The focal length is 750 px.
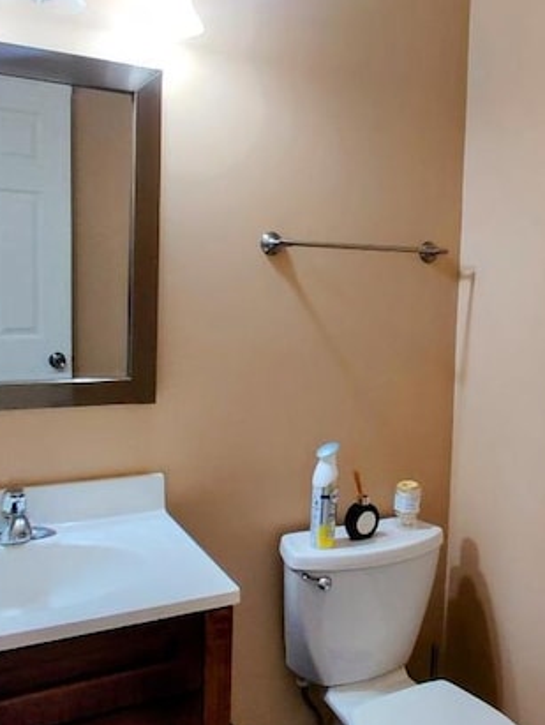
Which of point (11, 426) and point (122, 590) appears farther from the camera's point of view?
point (11, 426)

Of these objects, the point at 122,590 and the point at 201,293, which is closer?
the point at 122,590

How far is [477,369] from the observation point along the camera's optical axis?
6.71ft

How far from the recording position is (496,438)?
1978 millimetres

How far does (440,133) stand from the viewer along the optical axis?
2.02m

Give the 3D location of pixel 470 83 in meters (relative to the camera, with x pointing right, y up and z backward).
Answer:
(0.56, 0.79, -2.03)

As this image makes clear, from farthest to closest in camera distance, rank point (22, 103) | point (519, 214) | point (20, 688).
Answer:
point (519, 214)
point (22, 103)
point (20, 688)

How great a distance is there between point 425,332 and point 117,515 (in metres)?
0.94

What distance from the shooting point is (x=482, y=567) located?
2.06 meters

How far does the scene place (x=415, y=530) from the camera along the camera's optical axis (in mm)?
1912

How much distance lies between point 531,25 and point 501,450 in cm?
111

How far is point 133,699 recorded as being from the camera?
4.34ft

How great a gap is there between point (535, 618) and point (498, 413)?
53 centimetres

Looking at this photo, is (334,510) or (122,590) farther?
(334,510)

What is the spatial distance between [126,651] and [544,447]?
1092 millimetres

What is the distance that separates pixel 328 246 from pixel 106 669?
1.07m

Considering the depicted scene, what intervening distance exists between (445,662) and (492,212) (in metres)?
1.33

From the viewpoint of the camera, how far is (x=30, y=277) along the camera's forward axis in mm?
1624

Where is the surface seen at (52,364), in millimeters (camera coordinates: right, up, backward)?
(-454, -1, -1650)

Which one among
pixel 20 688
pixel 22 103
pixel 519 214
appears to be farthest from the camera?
pixel 519 214

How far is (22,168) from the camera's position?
1.60 meters

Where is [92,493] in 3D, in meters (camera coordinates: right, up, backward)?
(-0.38, -0.28, -1.69)

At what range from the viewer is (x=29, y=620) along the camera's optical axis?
1.24 m
